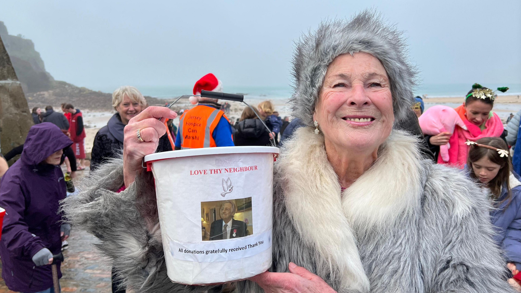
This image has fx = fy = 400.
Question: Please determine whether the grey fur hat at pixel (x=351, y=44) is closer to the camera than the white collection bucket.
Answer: No.

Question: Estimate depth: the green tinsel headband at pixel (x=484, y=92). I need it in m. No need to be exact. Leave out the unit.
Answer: 1.80

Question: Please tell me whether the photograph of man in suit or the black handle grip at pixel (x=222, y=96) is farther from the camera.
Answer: black handle grip

